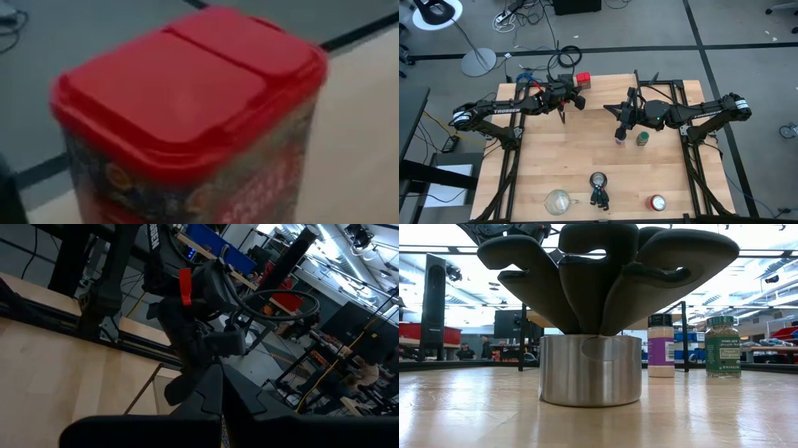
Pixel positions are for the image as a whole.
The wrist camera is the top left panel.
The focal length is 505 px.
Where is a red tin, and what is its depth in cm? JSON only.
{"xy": [183, 170], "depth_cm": 10.7}
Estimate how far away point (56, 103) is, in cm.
11.7
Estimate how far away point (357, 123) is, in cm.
24.8
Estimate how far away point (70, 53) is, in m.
1.958
